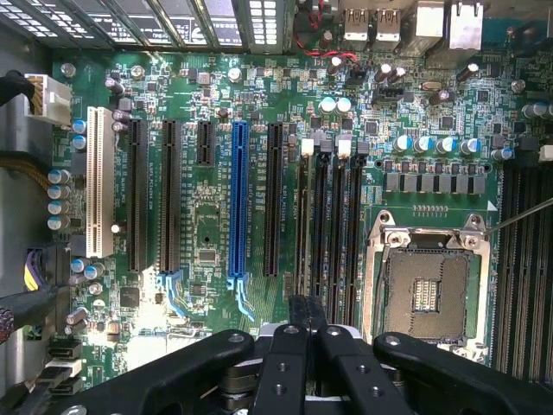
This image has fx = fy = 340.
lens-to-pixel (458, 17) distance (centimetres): 17.1
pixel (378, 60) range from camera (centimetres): 20.1
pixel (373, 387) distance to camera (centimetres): 7.8
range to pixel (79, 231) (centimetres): 20.4
